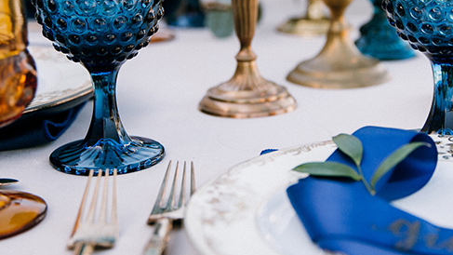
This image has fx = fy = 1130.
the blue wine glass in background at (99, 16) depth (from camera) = 717 mm
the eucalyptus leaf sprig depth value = 634 mm
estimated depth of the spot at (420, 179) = 638 mm
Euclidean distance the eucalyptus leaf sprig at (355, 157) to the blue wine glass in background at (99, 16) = 194 mm
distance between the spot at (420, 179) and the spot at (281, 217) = 91 mm
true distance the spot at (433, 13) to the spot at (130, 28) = 195 mm
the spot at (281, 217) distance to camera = 598 mm
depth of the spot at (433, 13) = 720 mm
